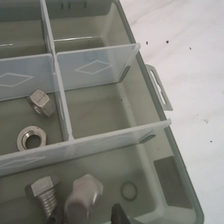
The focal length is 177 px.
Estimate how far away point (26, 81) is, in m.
0.150
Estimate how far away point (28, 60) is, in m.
0.127
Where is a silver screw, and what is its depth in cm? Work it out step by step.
Pixel: (84, 195)
Endpoints: (69, 195), (92, 209)
Size in the image = sqrt((92 - 69)^2 + (209 - 195)^2) = 27 px
True size: about 1.7 cm
Distance from the camera = focal length * true size / size in the image = 177 * 1.7 / 27 = 11.1 cm
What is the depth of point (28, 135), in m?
0.152
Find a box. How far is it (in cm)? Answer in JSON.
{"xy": [179, 185], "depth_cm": 12.8}
